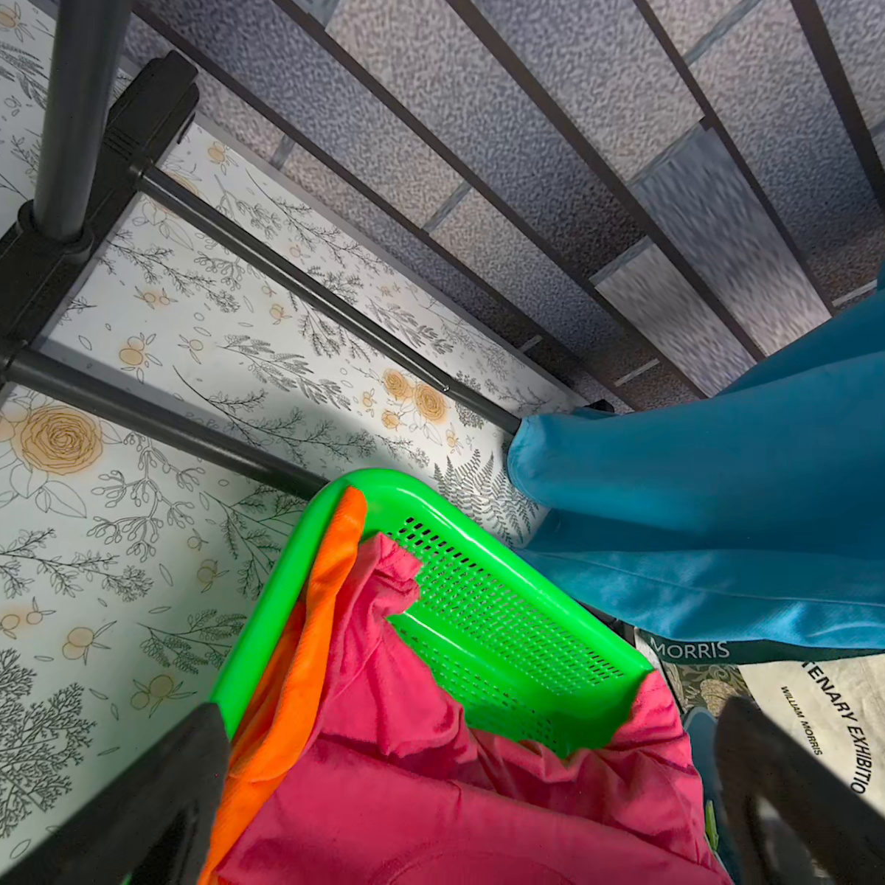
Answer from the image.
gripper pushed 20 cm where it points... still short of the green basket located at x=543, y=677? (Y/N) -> Y
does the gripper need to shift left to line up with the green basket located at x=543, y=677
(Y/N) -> N
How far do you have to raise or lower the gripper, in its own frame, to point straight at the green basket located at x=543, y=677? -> down: 28.6 cm
